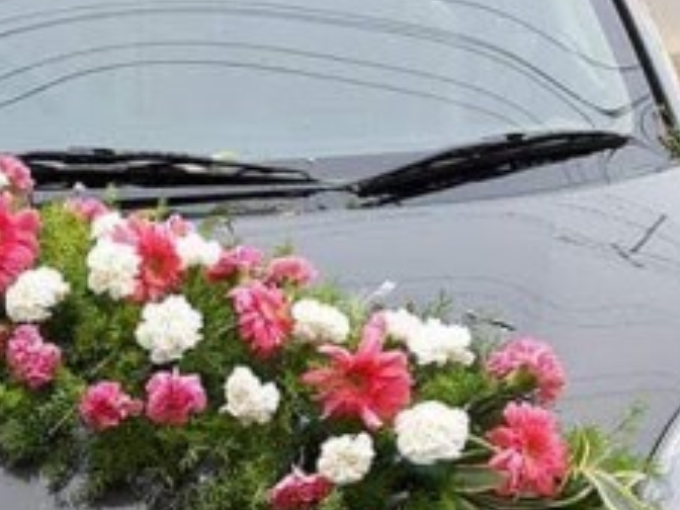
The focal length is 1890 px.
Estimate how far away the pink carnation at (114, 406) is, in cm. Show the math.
Opposite edges: (78, 405), (142, 405)
Actual size ≈ 6.7 cm
Apparent size = 142 - 78 = 64 px
Depth = focal length · actual size / apparent size = 1890 · 6.7 / 64 = 197.9 cm
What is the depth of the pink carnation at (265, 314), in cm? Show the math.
Opposite edges: (260, 280), (260, 358)
Actual size ≈ 8.5 cm
Apparent size = 358 - 280 = 78 px
Depth = focal length · actual size / apparent size = 1890 · 8.5 / 78 = 206.0 cm
